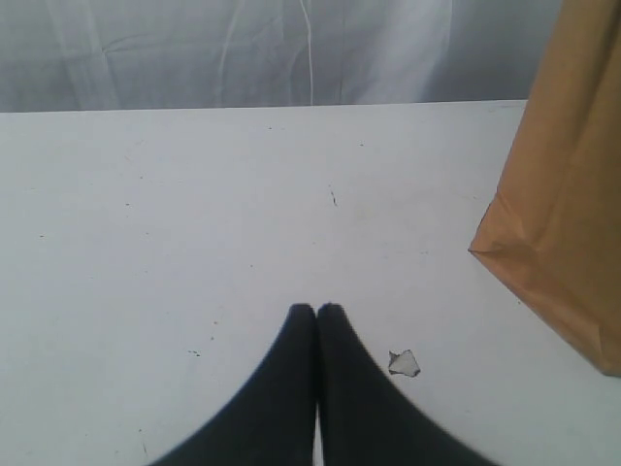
* **sensor-to-pixel <296, 82> distance:** 74.9 centimetres
* **camera depth of pixel <318, 331>:** 10.0 centimetres
* **lens-to-pixel <196, 16> distance:** 68.1 centimetres
* **true distance pixel <255, 27> to pixel <318, 331>:** 66.7 centimetres
